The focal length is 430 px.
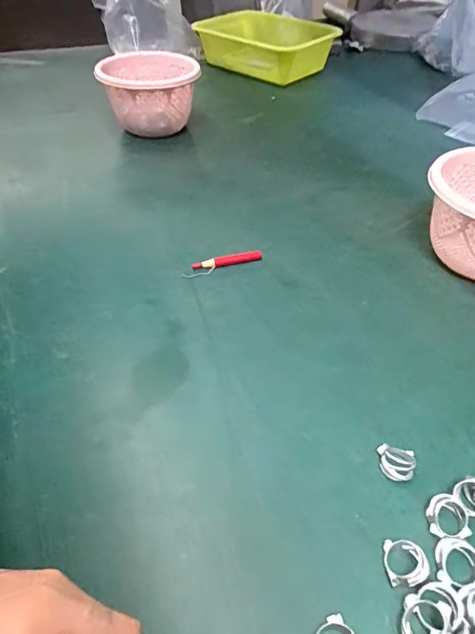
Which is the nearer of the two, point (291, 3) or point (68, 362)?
point (68, 362)

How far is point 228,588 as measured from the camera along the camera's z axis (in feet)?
0.795

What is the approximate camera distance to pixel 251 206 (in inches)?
20.34

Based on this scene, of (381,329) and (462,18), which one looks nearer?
(381,329)

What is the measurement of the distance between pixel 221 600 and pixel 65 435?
0.501ft

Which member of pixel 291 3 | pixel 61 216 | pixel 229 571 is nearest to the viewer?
pixel 229 571

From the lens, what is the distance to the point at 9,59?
818 mm

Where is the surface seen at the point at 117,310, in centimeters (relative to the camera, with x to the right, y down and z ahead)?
(-11.0, -0.6, 39.7)

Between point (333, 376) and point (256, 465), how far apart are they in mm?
101

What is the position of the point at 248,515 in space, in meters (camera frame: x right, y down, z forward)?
(0.007, 0.125, 0.271)

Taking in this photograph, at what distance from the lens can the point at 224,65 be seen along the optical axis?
2.863 ft

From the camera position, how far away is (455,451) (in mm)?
304

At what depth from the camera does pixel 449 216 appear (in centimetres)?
40.4

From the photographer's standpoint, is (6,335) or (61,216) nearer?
(6,335)

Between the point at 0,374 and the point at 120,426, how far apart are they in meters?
0.113

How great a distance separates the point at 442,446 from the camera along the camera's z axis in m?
0.308

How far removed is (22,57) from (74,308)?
27.93 inches

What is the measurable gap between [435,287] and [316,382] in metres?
0.178

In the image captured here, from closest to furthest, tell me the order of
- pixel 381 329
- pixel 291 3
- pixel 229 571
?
pixel 229 571
pixel 381 329
pixel 291 3

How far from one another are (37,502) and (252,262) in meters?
0.287

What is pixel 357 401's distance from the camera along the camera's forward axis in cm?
33.7

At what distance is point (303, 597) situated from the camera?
24.0 centimetres

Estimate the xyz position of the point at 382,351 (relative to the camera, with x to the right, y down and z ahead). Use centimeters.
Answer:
(12.5, 3.0, 37.3)
